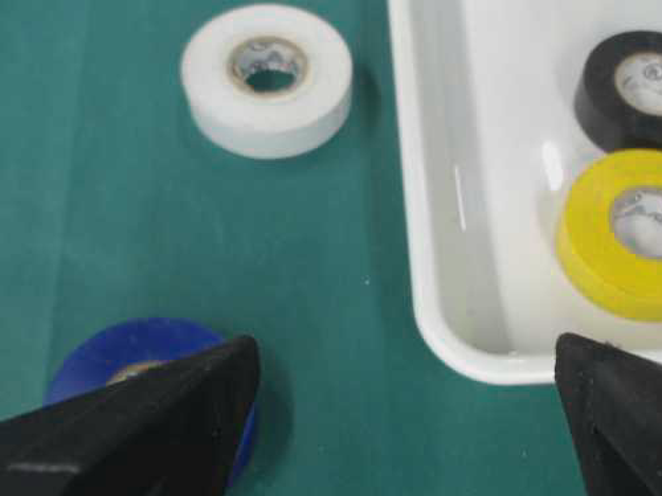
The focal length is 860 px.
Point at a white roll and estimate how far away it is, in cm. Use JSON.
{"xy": [283, 122], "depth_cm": 37.4}
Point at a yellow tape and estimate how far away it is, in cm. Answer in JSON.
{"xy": [640, 287], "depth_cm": 34.5}
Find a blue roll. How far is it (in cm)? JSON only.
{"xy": [134, 343], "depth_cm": 32.2}
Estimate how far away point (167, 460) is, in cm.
11.4
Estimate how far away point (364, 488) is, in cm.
32.0
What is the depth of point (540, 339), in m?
0.354
